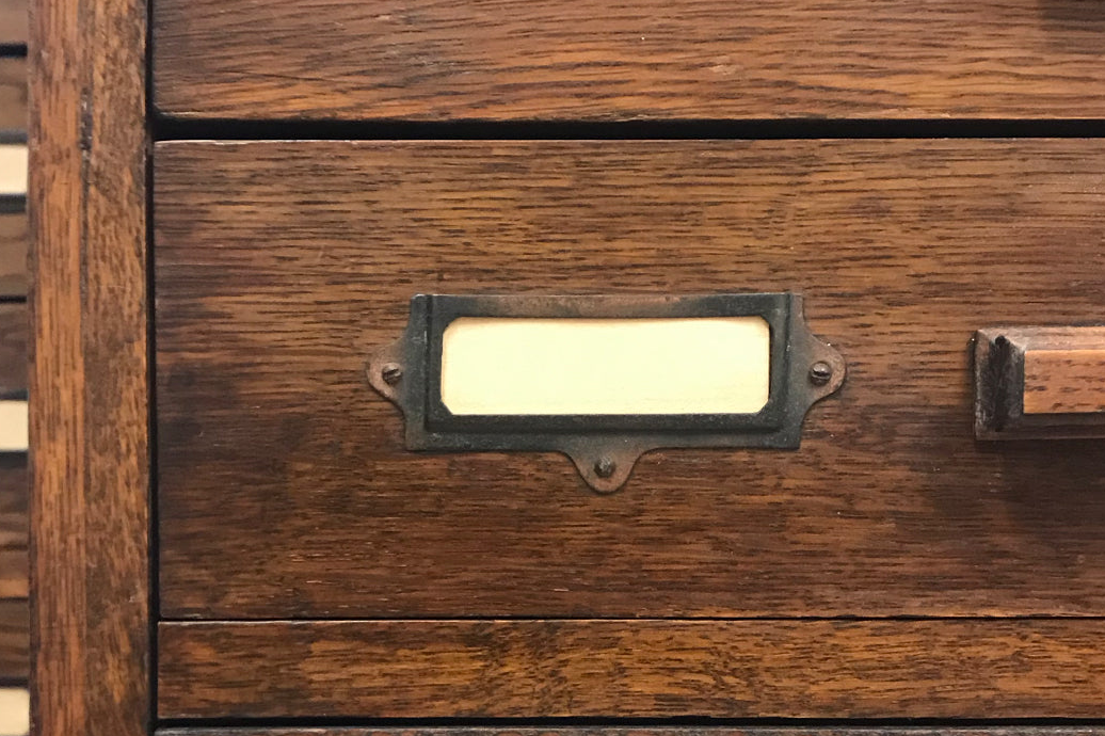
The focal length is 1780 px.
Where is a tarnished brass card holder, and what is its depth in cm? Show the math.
Position in the image: (606, 431)
Edge pixels: (372, 387), (841, 378)
Span in the image = sqrt((841 - 372)^2 + (387 - 378)^2) = 469 px
Physical span: about 9.2 cm
Depth = focal length * physical span / span in the image = 1780 * 9.2 / 469 = 34.9 cm
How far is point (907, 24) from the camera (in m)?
0.348
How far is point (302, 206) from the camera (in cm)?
34.9
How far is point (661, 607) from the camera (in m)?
0.353
